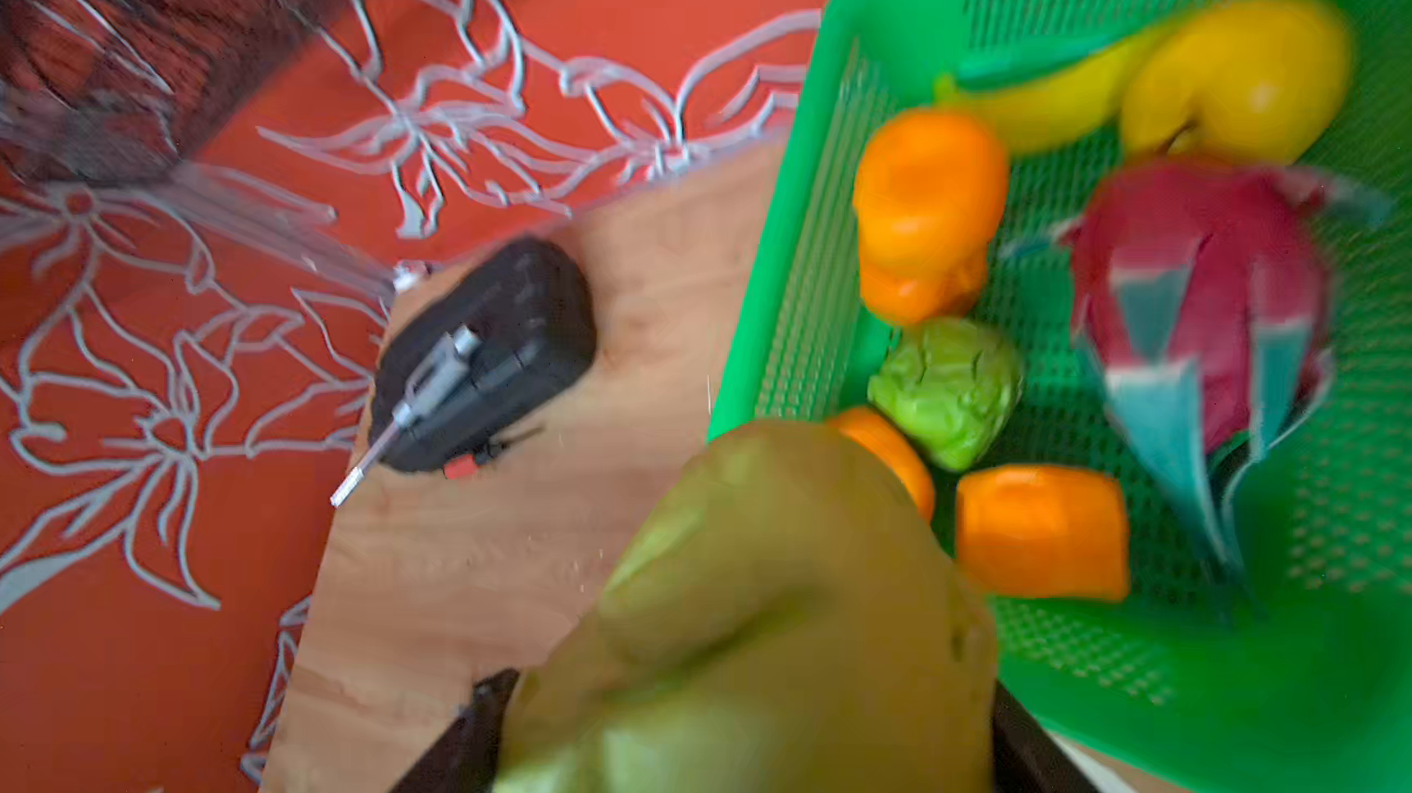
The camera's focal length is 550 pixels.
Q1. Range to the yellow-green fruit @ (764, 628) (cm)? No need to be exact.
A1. It's roughly 7 centimetres from the lens.

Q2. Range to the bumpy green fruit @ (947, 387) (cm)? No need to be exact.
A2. It's roughly 26 centimetres from the lens.

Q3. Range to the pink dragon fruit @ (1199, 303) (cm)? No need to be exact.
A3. It's roughly 20 centimetres from the lens.

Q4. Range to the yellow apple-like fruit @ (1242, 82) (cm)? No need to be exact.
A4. It's roughly 23 centimetres from the lens.

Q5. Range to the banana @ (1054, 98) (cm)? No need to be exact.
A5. It's roughly 31 centimetres from the lens.

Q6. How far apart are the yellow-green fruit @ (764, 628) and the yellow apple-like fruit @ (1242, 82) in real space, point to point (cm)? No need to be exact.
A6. I get 29 centimetres.

